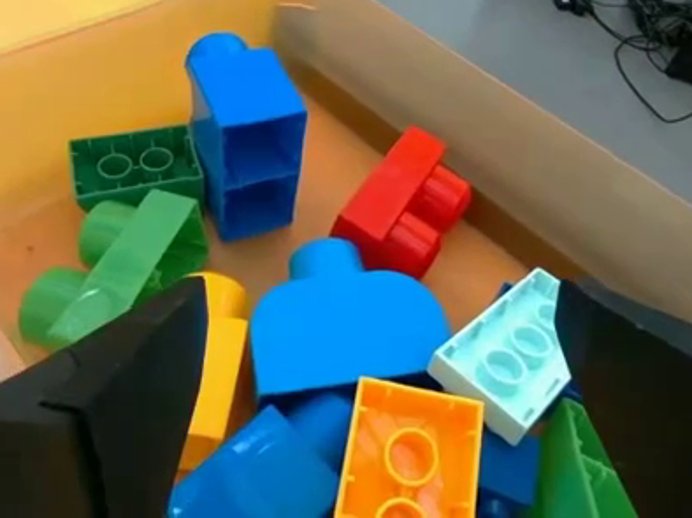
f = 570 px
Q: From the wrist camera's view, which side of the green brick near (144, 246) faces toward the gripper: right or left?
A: Right.
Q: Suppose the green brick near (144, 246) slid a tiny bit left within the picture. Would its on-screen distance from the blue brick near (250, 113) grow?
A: Yes.
